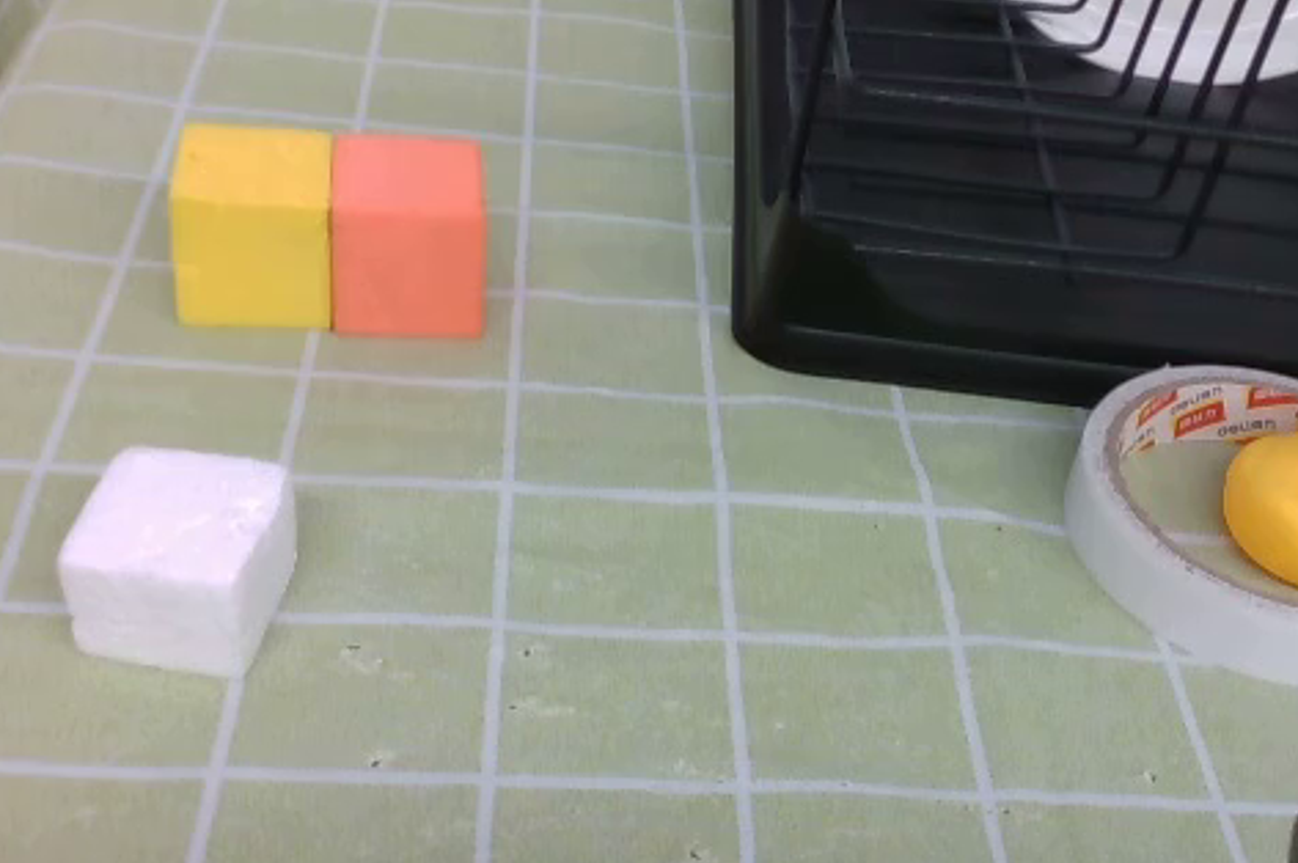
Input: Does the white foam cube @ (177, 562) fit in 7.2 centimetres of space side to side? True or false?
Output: True
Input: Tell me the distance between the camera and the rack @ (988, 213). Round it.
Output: 48 centimetres
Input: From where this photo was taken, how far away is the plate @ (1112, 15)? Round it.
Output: 54 centimetres
